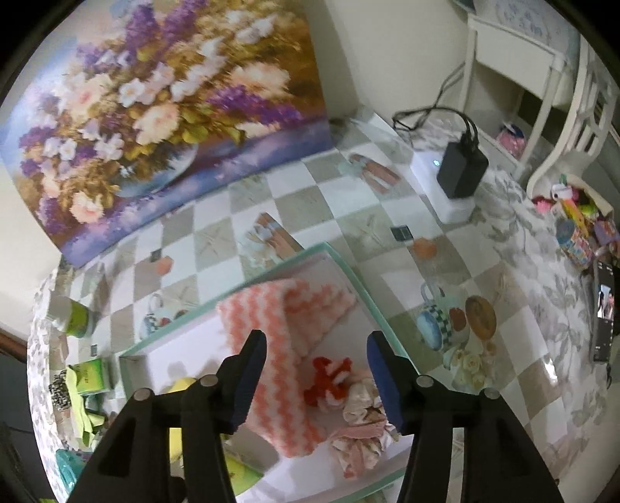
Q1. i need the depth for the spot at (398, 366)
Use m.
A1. 0.083 m

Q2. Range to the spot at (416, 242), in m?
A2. 0.266 m

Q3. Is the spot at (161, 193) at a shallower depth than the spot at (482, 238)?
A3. no

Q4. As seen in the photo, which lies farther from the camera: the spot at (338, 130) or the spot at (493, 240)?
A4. the spot at (338, 130)

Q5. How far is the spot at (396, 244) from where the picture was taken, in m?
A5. 0.265 m

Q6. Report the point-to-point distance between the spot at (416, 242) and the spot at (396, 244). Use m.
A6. 0.027 m

